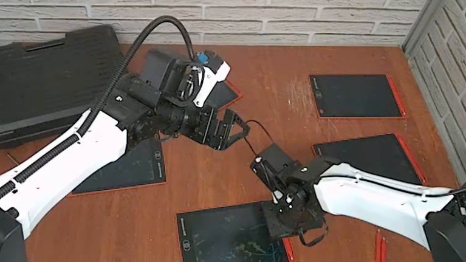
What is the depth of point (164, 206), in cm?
93.1
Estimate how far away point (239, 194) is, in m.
0.954
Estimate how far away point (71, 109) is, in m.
1.004
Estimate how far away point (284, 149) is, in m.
1.025
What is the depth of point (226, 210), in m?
0.942
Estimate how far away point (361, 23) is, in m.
1.217
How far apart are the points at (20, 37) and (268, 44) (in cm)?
70.7
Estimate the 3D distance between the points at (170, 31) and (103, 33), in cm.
19.3
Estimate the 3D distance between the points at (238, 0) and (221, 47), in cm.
14.4
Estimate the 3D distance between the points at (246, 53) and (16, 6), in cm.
63.5
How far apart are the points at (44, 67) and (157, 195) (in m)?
0.459
